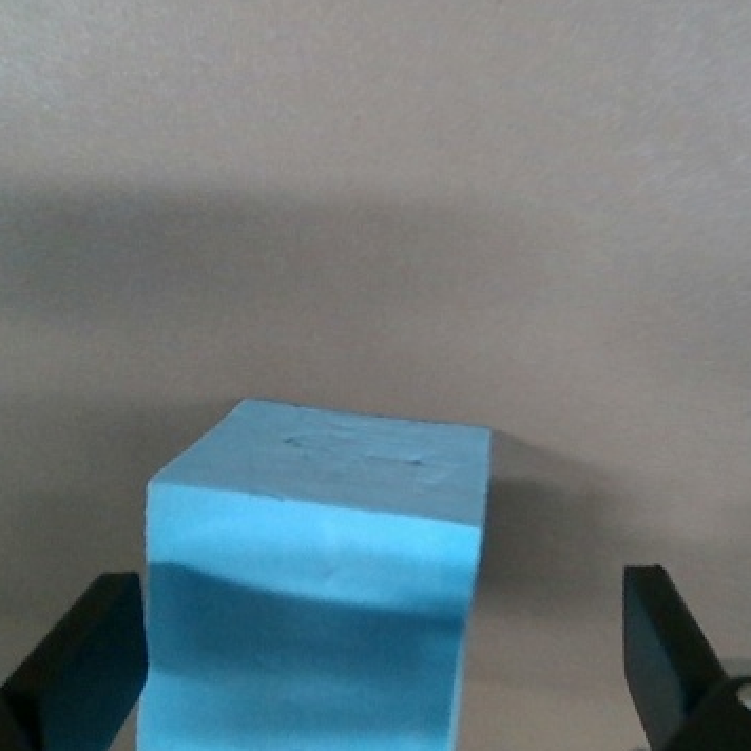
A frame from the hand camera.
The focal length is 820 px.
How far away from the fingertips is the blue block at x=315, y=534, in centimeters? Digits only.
3.0
